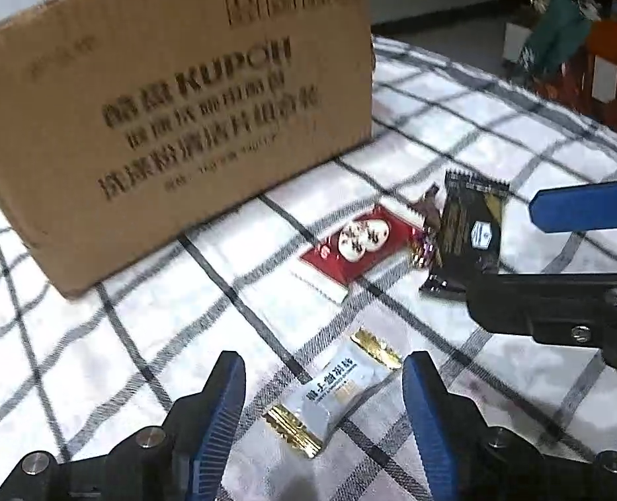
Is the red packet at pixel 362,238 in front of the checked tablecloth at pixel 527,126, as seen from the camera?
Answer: Yes.
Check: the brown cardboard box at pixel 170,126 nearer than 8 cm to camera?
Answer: No.
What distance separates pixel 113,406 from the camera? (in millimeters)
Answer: 166 mm.
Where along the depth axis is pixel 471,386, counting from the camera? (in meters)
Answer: 0.159 m.
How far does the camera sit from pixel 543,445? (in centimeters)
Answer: 13.5 cm.
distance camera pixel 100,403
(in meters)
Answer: 0.167 m.
